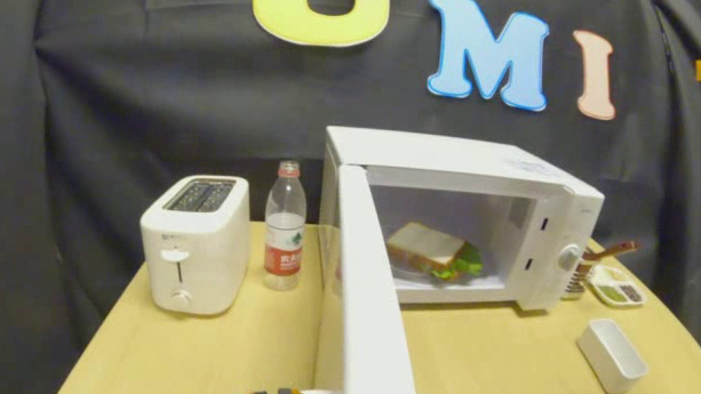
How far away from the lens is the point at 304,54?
0.732m

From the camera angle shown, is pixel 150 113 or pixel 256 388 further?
pixel 150 113

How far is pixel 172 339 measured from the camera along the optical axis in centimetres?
44.9

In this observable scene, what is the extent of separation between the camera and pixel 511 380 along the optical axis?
452 millimetres

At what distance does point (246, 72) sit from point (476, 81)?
549mm

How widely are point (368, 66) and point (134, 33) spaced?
0.525 m

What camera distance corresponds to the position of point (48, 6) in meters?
0.527

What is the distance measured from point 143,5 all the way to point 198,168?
460 mm

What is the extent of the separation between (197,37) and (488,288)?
81.0 cm

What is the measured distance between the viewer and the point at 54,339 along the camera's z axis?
2.166ft

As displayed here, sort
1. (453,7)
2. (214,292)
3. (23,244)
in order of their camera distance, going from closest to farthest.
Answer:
(214,292) < (23,244) < (453,7)

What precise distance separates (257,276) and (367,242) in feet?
1.440

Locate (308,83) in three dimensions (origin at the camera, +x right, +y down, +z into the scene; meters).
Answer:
(-0.082, -0.280, 0.757)

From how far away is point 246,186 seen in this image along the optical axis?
62.8 centimetres

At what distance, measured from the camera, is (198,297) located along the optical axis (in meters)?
0.487

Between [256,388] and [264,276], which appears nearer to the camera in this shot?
[256,388]

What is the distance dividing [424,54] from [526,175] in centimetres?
43.6

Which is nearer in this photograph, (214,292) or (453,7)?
(214,292)

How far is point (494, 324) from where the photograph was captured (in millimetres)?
585

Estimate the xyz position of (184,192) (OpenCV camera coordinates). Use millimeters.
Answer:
(-272, -12, 559)

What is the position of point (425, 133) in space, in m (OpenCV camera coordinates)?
(0.188, -0.177, 0.871)

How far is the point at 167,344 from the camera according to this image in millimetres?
438

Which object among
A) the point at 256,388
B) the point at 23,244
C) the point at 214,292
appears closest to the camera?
the point at 256,388
